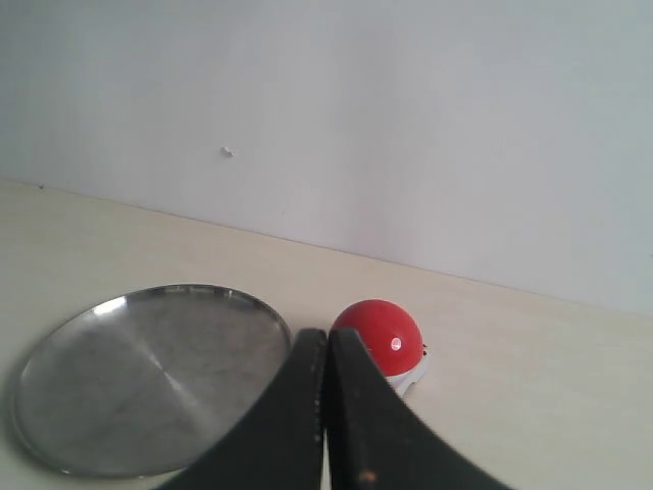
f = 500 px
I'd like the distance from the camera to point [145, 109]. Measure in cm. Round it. I'd say 75 centimetres.
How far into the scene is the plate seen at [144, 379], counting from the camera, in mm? I'd say 488 millimetres.
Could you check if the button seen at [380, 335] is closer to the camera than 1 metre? Yes
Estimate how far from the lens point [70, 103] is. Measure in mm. 799 millimetres, roughly.
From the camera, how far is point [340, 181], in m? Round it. I'd say 0.68 metres.
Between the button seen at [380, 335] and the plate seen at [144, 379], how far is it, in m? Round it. Somewhere around 0.23 metres.
